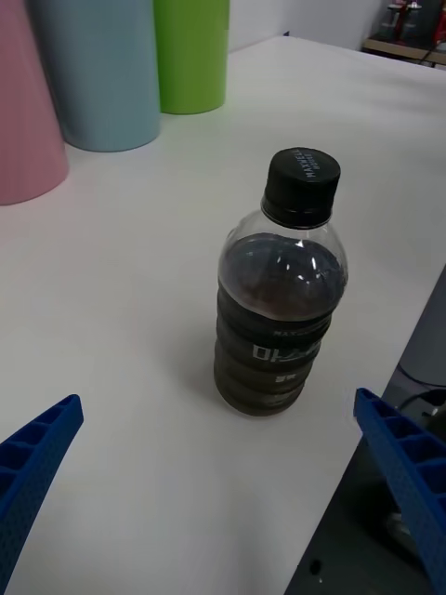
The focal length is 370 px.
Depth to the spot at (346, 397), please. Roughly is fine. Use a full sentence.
The distance between the camera and the spot at (346, 397) comes out to 28 centimetres.

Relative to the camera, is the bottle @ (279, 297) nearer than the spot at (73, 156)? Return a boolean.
True

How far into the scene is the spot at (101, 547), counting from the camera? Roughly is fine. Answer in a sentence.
The spot at (101, 547) lies at roughly 21 centimetres from the camera.

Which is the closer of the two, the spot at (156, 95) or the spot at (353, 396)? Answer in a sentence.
Of the spot at (156, 95) and the spot at (353, 396), nearest the camera position is the spot at (353, 396).

